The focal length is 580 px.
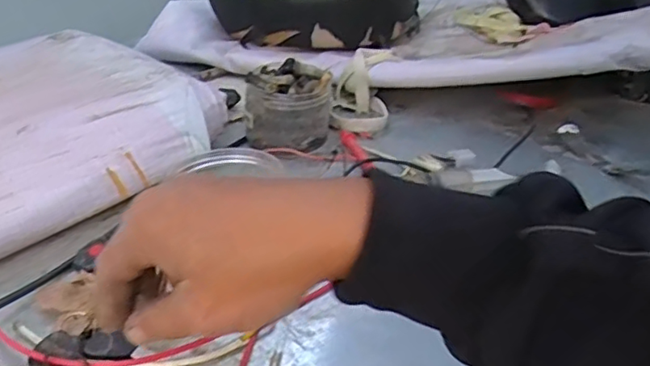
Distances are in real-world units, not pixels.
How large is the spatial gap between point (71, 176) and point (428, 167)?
0.305 metres

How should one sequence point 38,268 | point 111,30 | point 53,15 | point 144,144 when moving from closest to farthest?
1. point 38,268
2. point 144,144
3. point 53,15
4. point 111,30

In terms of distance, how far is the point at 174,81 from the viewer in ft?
1.796

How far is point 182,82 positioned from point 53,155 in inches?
5.98

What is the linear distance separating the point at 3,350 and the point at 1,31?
0.682 meters

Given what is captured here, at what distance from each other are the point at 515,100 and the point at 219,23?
418mm

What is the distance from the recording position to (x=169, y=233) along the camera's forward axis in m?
0.259

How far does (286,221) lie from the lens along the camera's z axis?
0.831 feet

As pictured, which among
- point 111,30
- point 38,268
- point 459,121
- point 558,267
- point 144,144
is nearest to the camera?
point 558,267

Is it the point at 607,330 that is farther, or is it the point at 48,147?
the point at 48,147

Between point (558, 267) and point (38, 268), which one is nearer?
point (558, 267)

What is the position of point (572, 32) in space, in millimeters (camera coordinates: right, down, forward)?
(264, -162, 650)

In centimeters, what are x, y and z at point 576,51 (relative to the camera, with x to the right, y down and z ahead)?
(23.4, -12.4, 57.0)

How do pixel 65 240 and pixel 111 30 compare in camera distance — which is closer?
pixel 65 240

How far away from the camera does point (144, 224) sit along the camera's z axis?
10.35 inches

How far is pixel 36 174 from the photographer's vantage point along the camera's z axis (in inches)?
16.57

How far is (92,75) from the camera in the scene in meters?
0.554

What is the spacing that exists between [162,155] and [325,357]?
0.764 ft

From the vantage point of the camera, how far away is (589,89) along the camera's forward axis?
679 millimetres

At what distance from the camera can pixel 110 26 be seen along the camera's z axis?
100.8cm

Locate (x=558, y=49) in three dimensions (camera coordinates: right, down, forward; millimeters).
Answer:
(225, -130, 587)

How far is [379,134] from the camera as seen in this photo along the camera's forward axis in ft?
1.975

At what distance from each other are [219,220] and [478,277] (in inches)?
4.42
